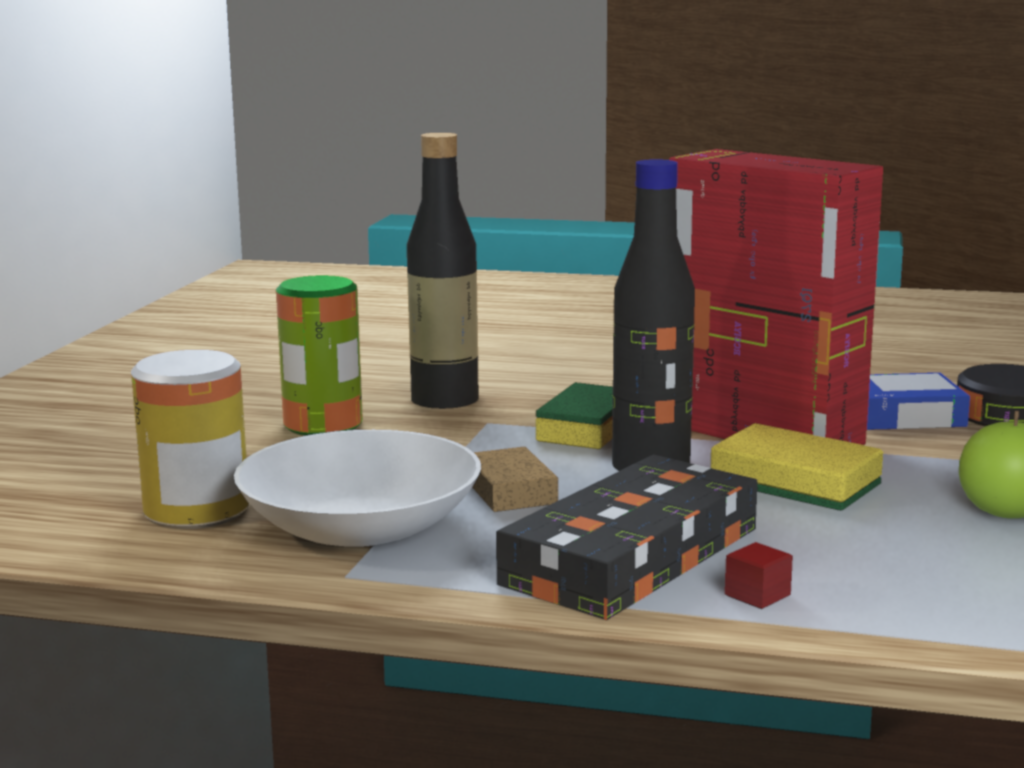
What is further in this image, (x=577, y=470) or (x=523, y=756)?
(x=523, y=756)

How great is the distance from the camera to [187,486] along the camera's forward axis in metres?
1.01

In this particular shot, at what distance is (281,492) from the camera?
1042 mm

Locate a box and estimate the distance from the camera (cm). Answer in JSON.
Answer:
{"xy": [625, 535], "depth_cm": 90.5}

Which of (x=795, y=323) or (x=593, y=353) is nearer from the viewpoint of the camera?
(x=795, y=323)

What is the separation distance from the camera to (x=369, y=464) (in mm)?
1082

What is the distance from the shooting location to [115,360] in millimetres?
1439

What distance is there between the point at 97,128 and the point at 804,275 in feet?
2.60

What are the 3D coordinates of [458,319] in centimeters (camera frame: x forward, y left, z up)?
(126.1, 4.5, 5.5)

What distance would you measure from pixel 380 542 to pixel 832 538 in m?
0.30

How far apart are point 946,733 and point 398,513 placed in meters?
1.74

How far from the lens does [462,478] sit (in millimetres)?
1032

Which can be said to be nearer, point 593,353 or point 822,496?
point 822,496

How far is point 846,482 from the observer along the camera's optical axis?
103.6 cm

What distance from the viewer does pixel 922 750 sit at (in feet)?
7.77

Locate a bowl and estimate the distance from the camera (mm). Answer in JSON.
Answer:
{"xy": [358, 484], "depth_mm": 1073}

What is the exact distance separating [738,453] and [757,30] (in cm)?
487.4

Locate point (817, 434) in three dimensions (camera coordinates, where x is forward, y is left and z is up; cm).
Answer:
(112.9, -23.2, -3.8)

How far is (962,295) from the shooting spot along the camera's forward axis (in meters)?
1.67
